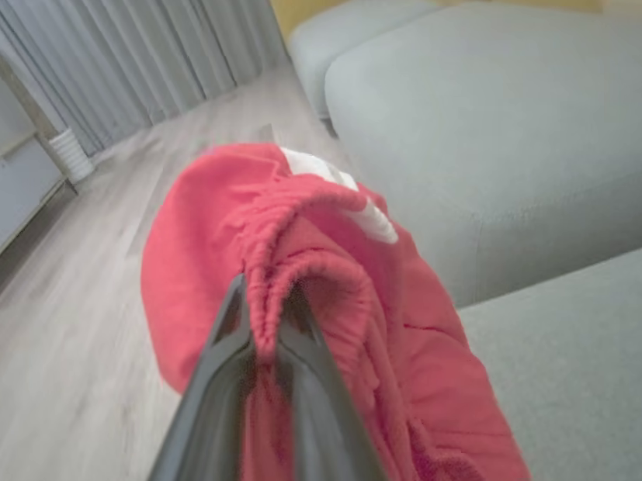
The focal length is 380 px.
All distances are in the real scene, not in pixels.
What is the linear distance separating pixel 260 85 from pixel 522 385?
10.367ft

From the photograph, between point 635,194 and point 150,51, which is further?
point 150,51

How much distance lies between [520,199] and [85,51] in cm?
373.9

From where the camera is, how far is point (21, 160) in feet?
6.782

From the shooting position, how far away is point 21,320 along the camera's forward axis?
55.08 inches

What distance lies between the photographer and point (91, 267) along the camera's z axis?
1.567 m

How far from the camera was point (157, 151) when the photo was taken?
2.665m

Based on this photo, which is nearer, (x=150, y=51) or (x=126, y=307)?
(x=126, y=307)

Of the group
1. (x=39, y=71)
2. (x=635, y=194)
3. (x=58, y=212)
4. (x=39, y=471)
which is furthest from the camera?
(x=39, y=71)

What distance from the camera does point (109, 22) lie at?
2.953m

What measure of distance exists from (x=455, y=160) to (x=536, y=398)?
1.333ft

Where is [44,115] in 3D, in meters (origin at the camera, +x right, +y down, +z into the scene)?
(-2.136, -0.982, 2.657)

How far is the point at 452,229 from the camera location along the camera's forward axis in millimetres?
563

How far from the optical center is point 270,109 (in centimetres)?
244.4

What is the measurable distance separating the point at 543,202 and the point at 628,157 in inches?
4.45

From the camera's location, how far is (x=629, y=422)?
10.07 inches

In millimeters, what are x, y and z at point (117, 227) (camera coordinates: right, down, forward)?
(-1036, -69, 1811)

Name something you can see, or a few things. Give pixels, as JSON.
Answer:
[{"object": "garment", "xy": [324, 282]}]
